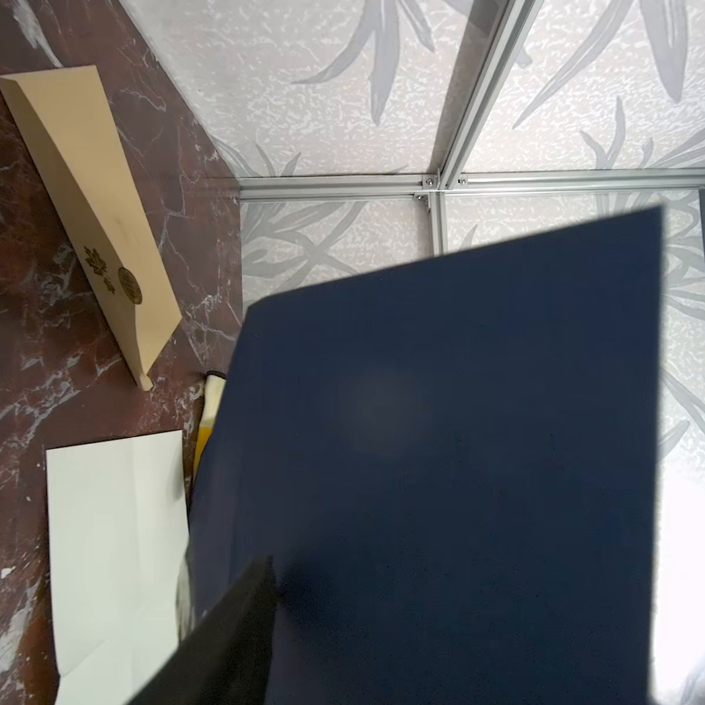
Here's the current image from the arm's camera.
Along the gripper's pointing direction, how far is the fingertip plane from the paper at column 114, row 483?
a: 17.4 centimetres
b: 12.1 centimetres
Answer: a
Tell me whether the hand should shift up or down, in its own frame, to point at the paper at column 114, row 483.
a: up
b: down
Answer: b
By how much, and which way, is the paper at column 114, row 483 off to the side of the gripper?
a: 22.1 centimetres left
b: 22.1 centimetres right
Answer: a
